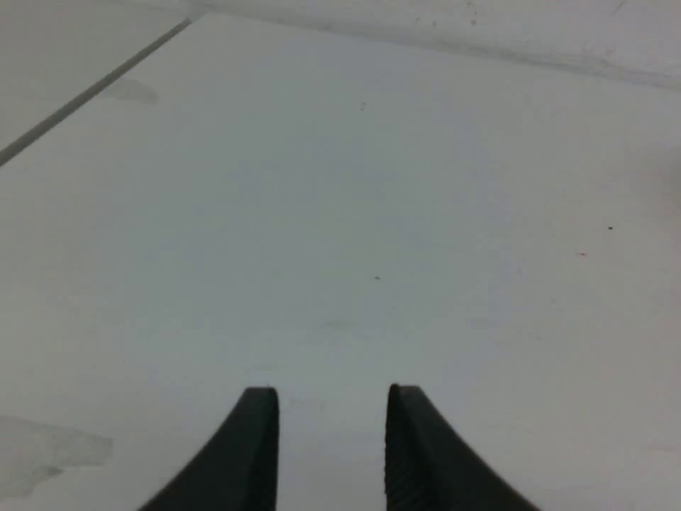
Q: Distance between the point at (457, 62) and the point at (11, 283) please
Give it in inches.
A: 21.4
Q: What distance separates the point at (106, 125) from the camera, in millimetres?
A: 505
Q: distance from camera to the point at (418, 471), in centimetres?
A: 8.8
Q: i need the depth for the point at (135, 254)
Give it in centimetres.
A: 37.4
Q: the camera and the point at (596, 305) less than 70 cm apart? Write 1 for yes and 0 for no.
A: 1
